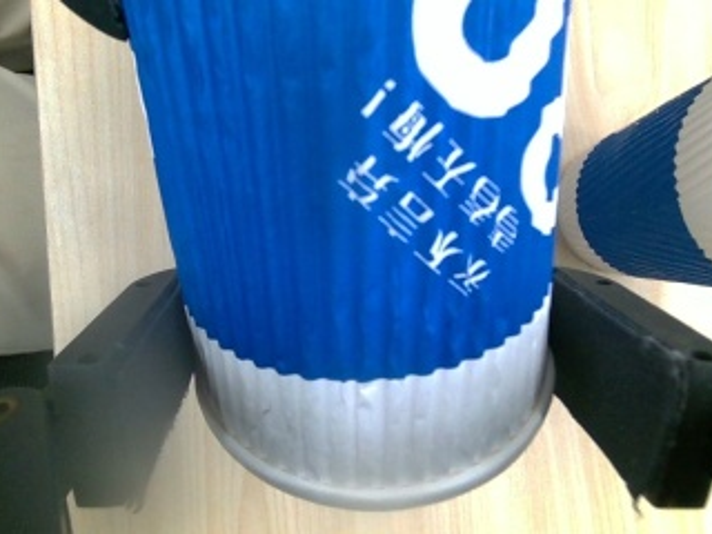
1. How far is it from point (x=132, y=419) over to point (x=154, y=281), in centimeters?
2.7
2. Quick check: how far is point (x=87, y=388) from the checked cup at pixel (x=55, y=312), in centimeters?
not in the image
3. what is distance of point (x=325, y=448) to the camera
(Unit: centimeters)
6.9
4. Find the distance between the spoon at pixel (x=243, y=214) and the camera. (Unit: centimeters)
no spoon visible
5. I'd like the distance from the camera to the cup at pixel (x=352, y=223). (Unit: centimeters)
5.5
